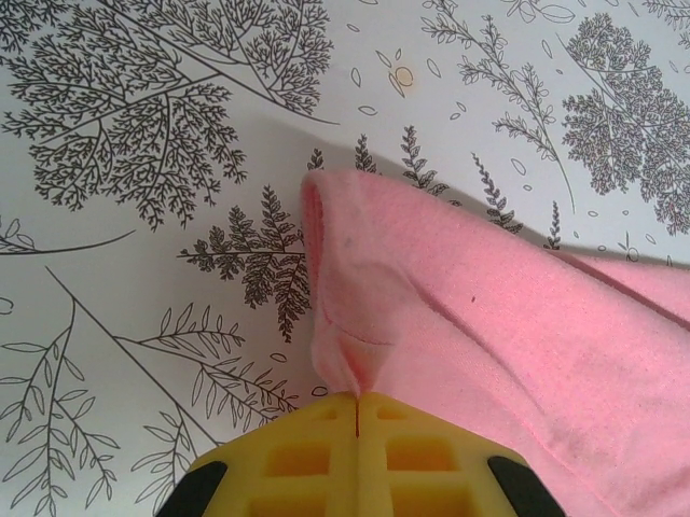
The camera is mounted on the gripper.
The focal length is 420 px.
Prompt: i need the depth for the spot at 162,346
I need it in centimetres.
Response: 11.5 cm

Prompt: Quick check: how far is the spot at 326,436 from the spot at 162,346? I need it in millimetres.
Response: 64 mm

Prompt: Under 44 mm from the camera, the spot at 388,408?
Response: nope

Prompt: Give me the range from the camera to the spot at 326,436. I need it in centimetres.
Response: 7.2 cm

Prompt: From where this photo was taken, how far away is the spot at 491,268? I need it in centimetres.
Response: 14.3 cm

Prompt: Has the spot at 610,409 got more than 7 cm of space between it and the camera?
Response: yep

